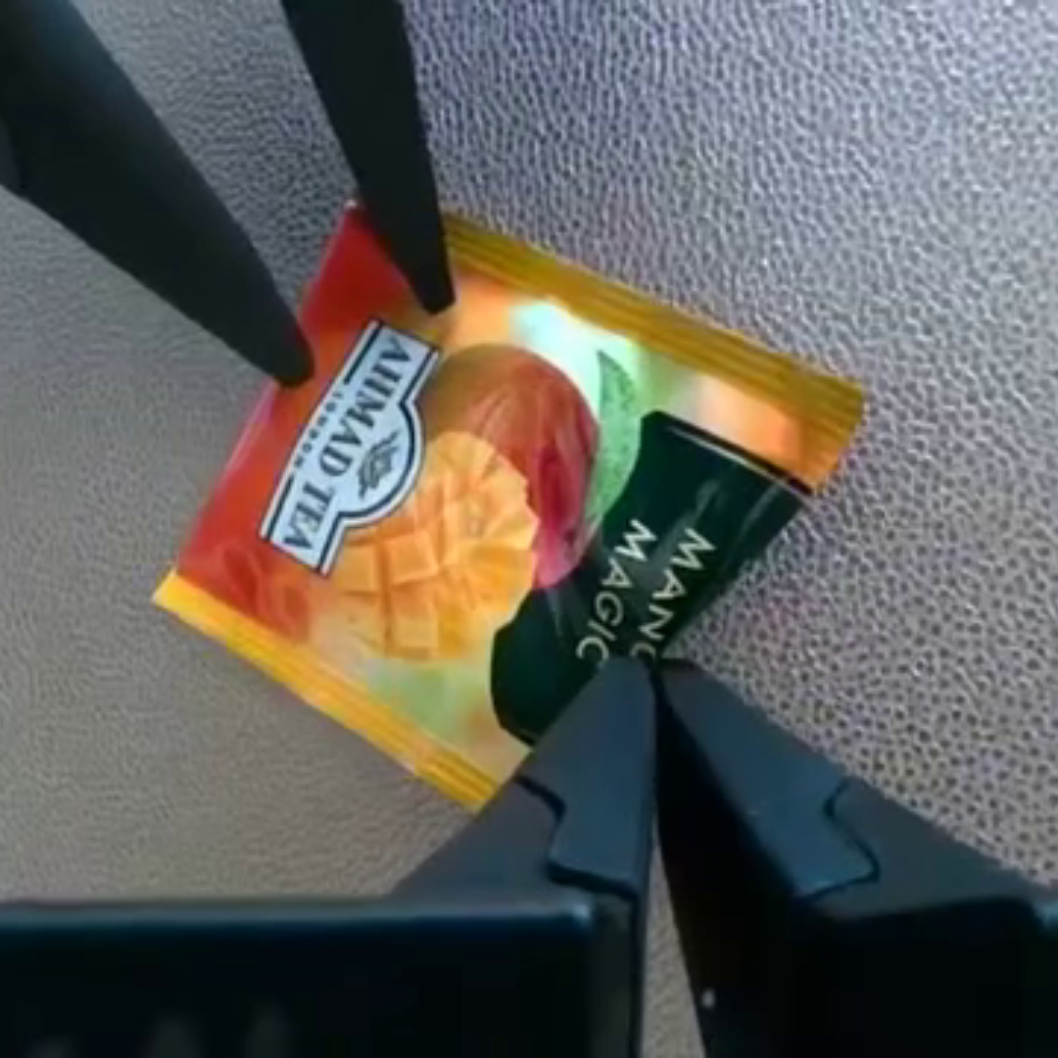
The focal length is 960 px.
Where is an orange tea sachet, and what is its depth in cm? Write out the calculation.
Pixel: (527, 471)
Edge pixels: (385, 748), (618, 286)
Size in pixels = sqrt((618 - 385)**2 + (748 - 286)**2) = 517 px
Real size ~ 6.5 cm
Distance = focal length * real size / size in pixels = 960 * 6.5 / 517 = 12.1 cm
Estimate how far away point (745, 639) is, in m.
0.114
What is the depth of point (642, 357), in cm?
11.5
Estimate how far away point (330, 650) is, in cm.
12.5
